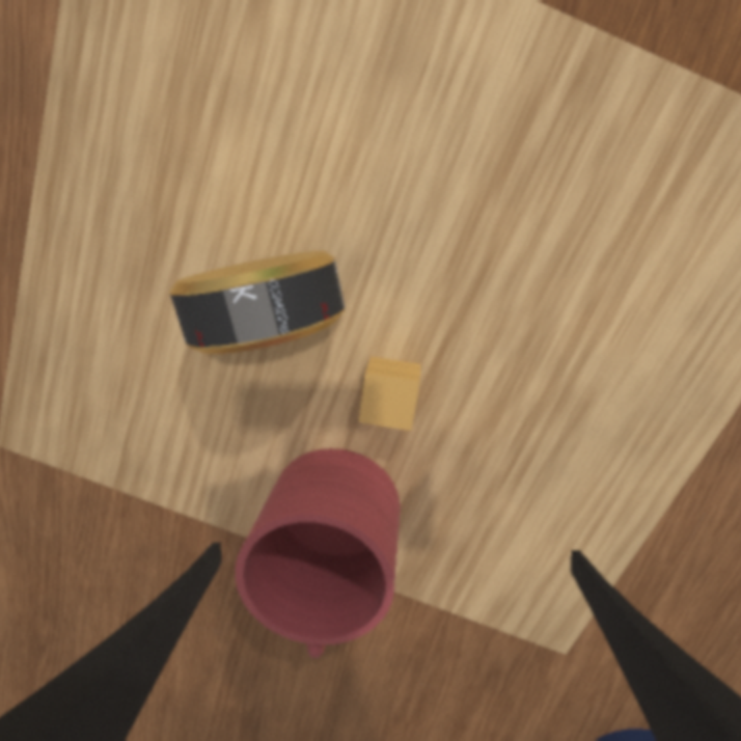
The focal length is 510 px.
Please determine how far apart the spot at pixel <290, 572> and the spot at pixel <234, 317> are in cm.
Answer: 19cm
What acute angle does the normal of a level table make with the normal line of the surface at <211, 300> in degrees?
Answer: 12°
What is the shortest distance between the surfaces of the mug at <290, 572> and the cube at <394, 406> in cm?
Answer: 4cm
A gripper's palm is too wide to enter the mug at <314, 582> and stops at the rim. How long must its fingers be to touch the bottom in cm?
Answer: 7cm
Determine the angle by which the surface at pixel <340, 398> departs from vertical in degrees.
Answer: 90°
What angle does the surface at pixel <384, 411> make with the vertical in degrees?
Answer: 90°
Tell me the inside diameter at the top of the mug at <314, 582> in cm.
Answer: 8cm
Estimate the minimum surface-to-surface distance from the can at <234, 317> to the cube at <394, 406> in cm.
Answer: 4cm
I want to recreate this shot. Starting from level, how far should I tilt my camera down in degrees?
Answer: 70°
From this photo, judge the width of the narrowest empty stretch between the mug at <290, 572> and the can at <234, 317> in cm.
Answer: 9cm
